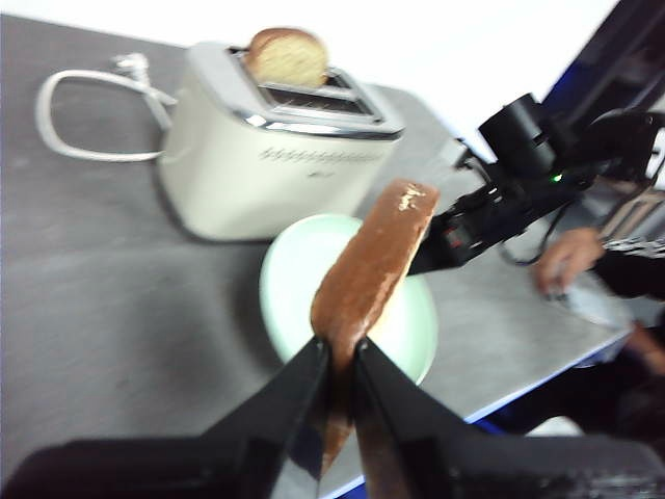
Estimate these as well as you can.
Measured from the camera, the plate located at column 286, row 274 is 45.6 cm away.
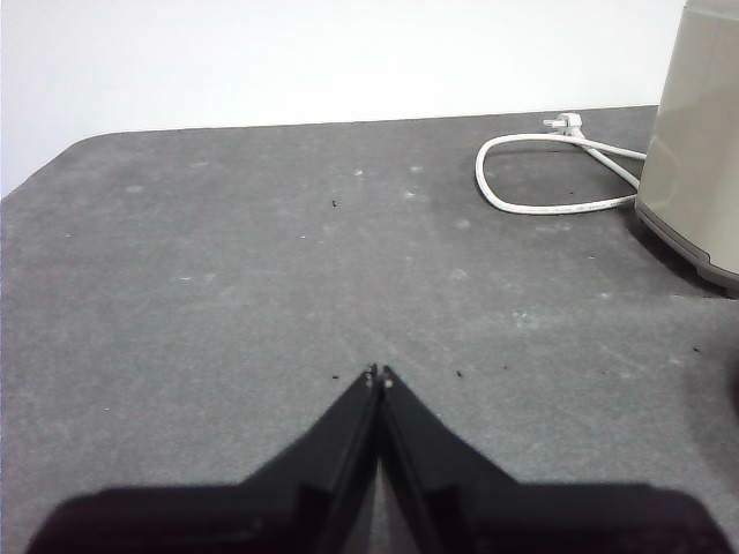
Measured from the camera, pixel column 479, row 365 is 31.1 cm away.
